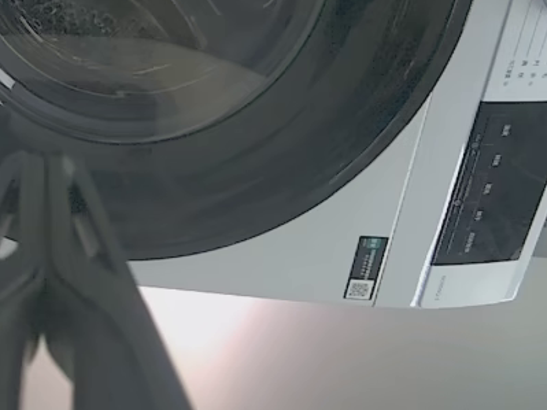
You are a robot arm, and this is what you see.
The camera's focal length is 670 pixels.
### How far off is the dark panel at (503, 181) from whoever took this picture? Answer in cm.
About 59.9 centimeters from the camera.

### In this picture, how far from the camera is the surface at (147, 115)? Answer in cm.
Approximately 53.5 centimeters.

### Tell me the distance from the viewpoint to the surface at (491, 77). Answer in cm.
Around 54.7 centimeters.

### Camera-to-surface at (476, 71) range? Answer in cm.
That's 54.3 centimeters.

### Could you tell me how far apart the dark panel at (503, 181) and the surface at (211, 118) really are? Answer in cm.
I get 23.1 centimeters.

